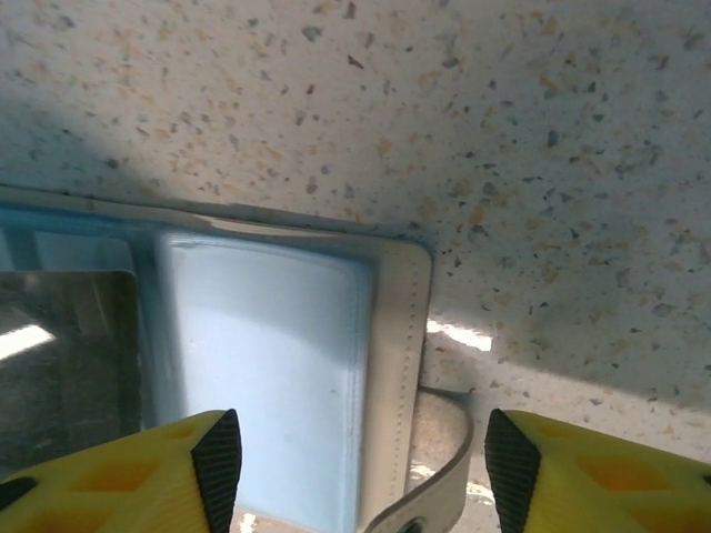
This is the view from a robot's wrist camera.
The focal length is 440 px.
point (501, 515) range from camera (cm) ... 8.6
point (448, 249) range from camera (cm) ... 10.4
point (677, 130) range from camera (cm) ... 8.2
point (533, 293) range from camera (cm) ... 10.1
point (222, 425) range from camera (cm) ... 8.4
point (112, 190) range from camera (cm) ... 12.9
